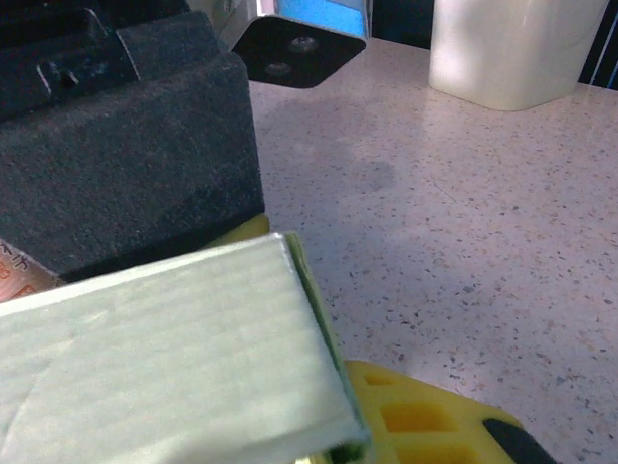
Tell me how far it is between the surface at <404, 22> and the surface at <27, 191>. [centimetres] 70.0 centimeters.
What's the range from the camera to the surface at <433, 65>? [centimetres] 42.3 centimeters.
Give the 3D distance separating the surface at <205, 165> and the surface at <433, 65>. [centimetres] 41.5 centimeters.
The surface at <27, 191>: less than 3 centimeters from camera? (Y/N) N.
Give the depth of the surface at <576, 41> relative to the camera. [centimetres] 35.0 centimeters.
What's the camera's distance to the surface at <160, 56>? [centimetres] 7.6 centimeters.
